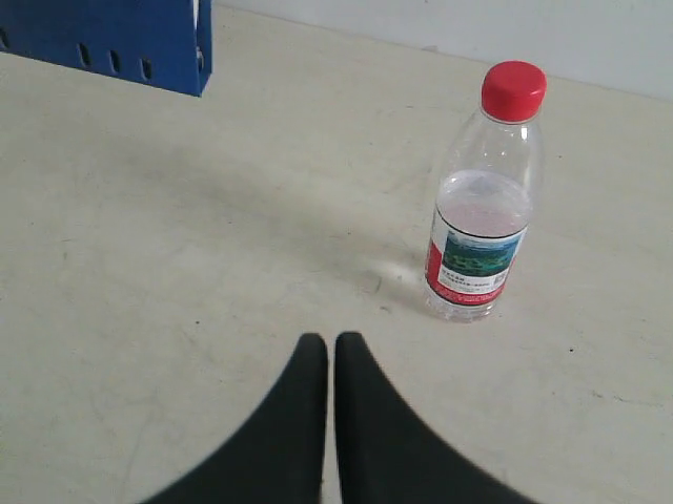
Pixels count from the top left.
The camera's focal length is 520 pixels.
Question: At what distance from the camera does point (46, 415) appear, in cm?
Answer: 40.4 centimeters

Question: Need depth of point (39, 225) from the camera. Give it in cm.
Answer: 52.8 centimeters

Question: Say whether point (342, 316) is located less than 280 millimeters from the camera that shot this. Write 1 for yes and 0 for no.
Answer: 0

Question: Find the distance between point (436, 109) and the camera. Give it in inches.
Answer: 24.4 inches

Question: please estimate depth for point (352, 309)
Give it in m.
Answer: 0.451 meters

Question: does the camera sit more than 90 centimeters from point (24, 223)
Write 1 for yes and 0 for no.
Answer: 0

